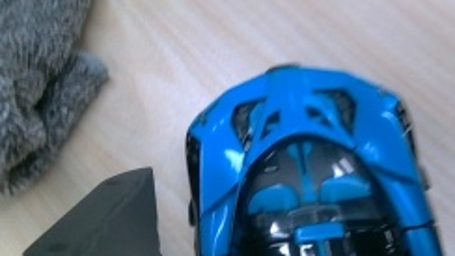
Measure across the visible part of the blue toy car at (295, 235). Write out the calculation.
True span ≈ 6.2 cm
Edges: (197, 248), (432, 219)
Span in pixels = √((432 - 197)² + (248 - 219)²) = 237 px
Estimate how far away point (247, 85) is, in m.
0.124
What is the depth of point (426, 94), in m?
0.147
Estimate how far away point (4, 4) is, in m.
0.151
